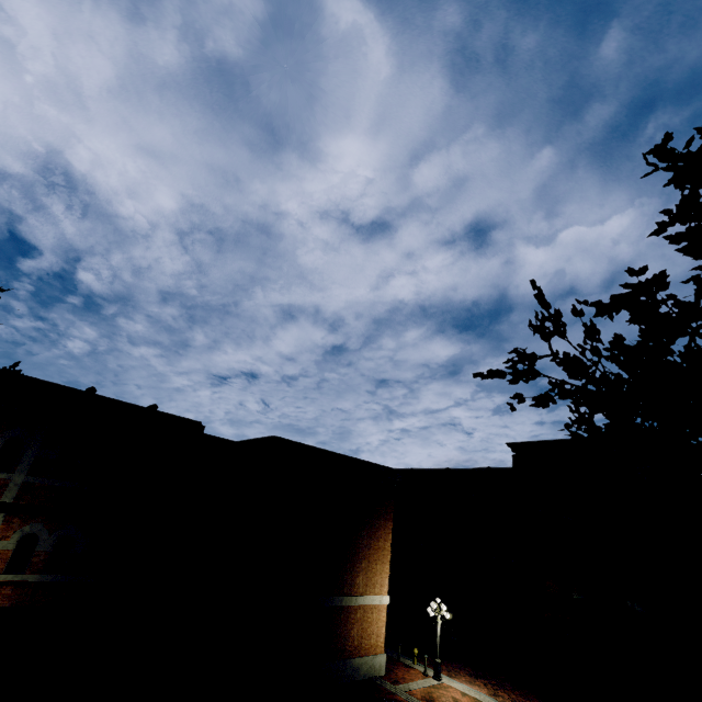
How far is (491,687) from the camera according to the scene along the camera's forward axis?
19344mm

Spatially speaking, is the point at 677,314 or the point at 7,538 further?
the point at 7,538

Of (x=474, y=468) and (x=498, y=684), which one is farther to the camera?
(x=474, y=468)

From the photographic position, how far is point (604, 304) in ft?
8.29

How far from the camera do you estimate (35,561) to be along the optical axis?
450 inches

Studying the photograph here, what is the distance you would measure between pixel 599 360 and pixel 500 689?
2474 cm

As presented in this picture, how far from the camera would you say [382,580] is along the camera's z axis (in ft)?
66.2

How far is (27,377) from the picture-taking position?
2748 centimetres

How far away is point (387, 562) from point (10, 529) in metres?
17.6

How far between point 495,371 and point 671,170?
8.74 ft

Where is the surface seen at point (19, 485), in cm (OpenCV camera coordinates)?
(-1086, 440, 1149)

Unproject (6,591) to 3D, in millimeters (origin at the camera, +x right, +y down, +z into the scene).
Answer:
(-10657, 7438, 10844)

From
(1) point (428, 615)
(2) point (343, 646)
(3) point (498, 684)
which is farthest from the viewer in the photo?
(1) point (428, 615)

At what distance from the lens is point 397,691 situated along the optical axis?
16.9 m

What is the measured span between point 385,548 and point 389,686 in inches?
235

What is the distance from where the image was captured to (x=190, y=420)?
113 ft

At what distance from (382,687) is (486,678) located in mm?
7603

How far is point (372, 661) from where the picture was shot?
60.2 feet

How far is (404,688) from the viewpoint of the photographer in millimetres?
17359

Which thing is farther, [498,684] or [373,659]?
[498,684]

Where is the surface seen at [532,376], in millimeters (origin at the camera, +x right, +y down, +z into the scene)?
(2194, 312, 4242)

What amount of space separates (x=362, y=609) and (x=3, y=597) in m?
15.3

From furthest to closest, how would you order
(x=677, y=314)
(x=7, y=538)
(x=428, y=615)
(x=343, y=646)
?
(x=428, y=615) > (x=343, y=646) > (x=7, y=538) > (x=677, y=314)
